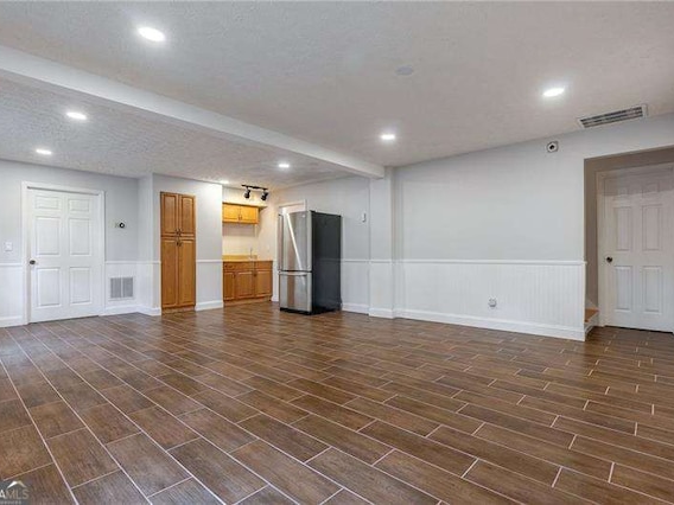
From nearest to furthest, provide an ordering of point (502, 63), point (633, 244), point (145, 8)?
point (145, 8), point (502, 63), point (633, 244)

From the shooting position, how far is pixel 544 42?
8.18 ft

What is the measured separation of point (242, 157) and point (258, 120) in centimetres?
142

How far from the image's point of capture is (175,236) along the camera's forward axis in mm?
6568

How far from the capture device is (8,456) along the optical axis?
187 cm

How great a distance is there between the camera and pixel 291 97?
3.34m

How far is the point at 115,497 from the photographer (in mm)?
1565

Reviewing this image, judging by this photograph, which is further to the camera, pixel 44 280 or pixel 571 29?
pixel 44 280

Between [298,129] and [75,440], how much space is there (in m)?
3.45

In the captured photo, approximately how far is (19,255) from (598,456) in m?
7.10

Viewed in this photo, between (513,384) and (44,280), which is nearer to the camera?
(513,384)

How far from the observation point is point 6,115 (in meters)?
3.62

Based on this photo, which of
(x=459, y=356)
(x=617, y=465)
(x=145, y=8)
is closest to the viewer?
(x=617, y=465)

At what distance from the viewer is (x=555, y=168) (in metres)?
4.48

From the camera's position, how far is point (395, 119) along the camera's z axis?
3.89m

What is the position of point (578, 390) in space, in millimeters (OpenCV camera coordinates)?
(1812, 1038, 2743)

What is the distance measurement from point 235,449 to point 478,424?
1423 millimetres

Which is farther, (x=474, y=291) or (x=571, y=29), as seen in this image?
(x=474, y=291)

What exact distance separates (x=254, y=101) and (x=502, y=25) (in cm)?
213

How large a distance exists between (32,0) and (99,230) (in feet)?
16.1

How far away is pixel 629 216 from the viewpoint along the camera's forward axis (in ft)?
16.3

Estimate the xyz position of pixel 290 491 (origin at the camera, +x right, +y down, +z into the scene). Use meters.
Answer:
(-0.21, 1.05, 1.61)

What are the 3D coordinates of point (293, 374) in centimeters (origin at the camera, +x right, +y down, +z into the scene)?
(-38, 105, 315)
